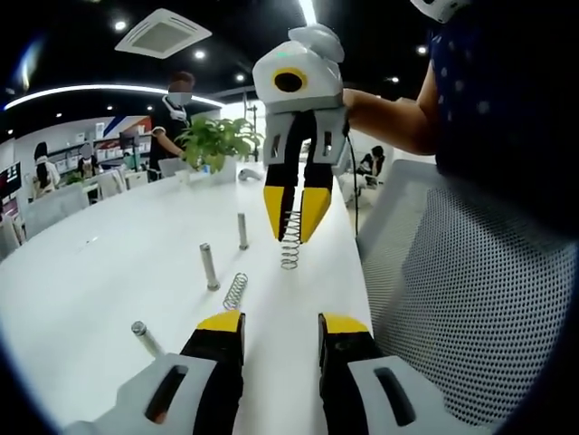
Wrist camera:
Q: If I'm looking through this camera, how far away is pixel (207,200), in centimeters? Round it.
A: Approximately 57 cm.
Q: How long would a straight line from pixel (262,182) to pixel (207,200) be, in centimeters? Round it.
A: Approximately 34 cm.
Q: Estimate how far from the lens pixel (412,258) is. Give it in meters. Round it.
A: Approximately 0.19 m.
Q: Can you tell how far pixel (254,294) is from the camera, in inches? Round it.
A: Approximately 8 in.
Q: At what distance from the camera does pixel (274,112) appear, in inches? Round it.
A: Approximately 7 in.
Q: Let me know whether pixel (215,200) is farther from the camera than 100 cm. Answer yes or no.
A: No.
